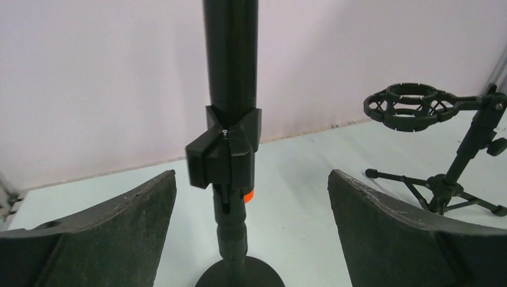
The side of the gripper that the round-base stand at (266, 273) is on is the right.
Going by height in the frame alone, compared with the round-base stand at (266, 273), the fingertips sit higher.
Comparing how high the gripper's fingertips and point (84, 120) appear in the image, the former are lower.
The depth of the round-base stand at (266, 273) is 30.8 centimeters.
